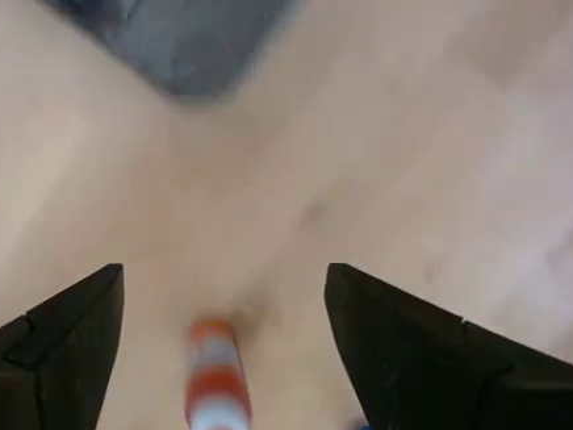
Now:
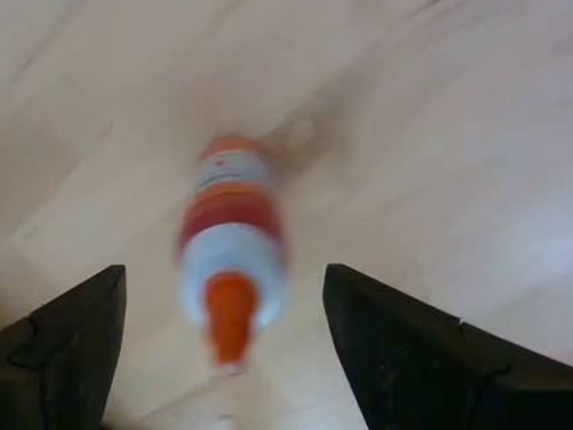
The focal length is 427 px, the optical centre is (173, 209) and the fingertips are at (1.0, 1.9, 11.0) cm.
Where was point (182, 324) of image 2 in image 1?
out of view
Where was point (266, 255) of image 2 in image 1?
[239, 416]
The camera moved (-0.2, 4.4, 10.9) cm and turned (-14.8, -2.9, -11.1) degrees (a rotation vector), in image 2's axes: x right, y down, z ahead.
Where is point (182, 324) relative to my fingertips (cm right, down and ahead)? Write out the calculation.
Same point in image 1: out of view, so can't triangulate
Depth by eye ≈ 23.7 cm
Right of the camera = (x − centre x) × depth / focal length = (182 − 173) × 23.7 / 427 = 0.5 cm
Down from the camera = (y − centre y) × depth / focal length = (324 − 209) × 23.7 / 427 = 6.4 cm
From the fingertips = (right, down, depth) − fingertips = (0.5, 6.4, 23.7) − (1.0, 1.9, 11.0) = (-0.5, 4.5, 12.7) cm
Between the fingers? no
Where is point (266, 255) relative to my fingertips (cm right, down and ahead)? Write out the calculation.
Same point in image 1: (239, 416)
Lens distortion: too large to triangulate
Depth by eye ≈ 11.3 cm
Right of the camera = (x − centre x) × depth / focal length = (266 − 173) × 11.3 / 427 = 2.5 cm
Down from the camera = (y − centre y) × depth / focal length = (255 − 209) × 11.3 / 427 = 1.2 cm
From the fingertips = (right, down, depth) − fingertips = (2.5, 1.2, 11.3) − (1.0, 1.9, 11.0) = (1.5, -0.7, 0.3) cm
Between the fingers? maybe
